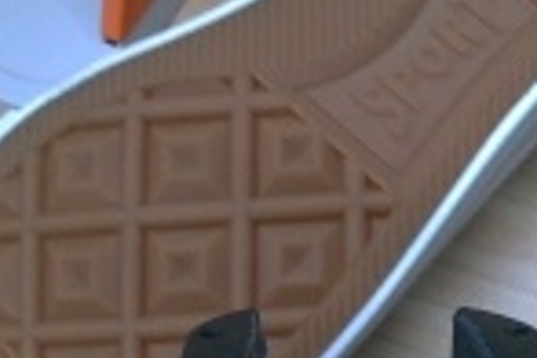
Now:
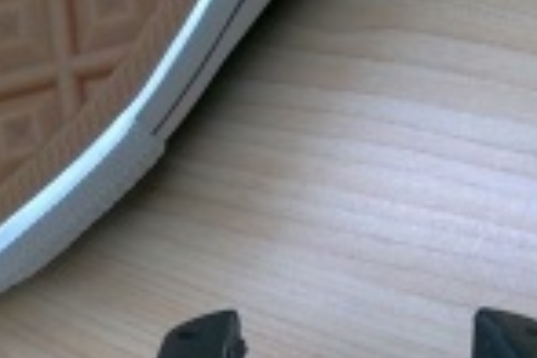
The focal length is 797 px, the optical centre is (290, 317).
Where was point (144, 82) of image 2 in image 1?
[321, 353]
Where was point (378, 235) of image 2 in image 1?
out of view
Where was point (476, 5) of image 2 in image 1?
out of view
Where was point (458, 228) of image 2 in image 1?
out of view
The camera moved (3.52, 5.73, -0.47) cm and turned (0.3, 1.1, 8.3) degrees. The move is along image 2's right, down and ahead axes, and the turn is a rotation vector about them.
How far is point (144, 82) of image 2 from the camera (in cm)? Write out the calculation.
In image 1: (321, 353)
Lens distortion: small
Without the rotation = (321, 353) rotated by (-0.3, -1.1, -8.3) degrees = (311, 353)
Parallax in y = 353 − 82 = 271 px
Pixels from centre = 353 − 317 = 36 px
Depth = (focal length × move down − pixels from centre × move ahead) ÷ parallax = (797 × 5.73 − 36 × (-0.47)) ÷ 271 = (4566.81 − (-16.92)) ÷ 271 = 4583.73 ÷ 271 = 16.9 cm
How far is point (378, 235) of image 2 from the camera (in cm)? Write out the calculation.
In image 1: out of view, so can't triangulate
Depth by eye ≈ 20.2 cm
